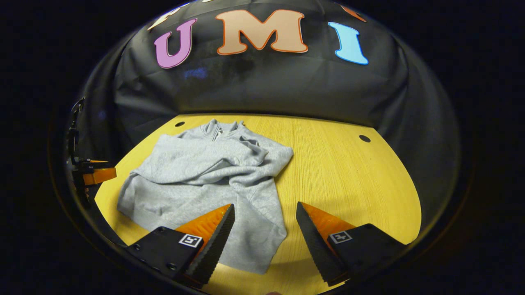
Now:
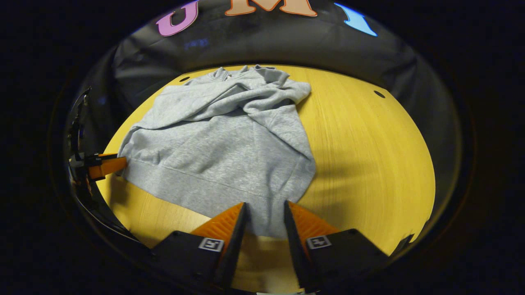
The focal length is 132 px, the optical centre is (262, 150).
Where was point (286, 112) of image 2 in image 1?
[264, 188]
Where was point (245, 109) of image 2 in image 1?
[230, 183]
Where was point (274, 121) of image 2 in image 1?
[253, 197]
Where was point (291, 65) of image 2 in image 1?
[279, 115]
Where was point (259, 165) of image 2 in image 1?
[240, 233]
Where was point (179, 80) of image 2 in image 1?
[175, 124]
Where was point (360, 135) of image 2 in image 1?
[334, 198]
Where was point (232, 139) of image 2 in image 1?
hidden
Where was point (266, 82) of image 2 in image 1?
[250, 152]
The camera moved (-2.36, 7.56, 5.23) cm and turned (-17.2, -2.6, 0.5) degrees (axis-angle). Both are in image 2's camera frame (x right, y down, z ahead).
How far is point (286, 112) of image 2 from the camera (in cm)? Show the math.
In image 1: (264, 188)
Lens distortion: too large to triangulate
Depth ≈ 20.2 cm
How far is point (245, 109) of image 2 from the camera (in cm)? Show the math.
In image 1: (230, 183)
Lens distortion: too large to triangulate
Depth ≈ 21.0 cm
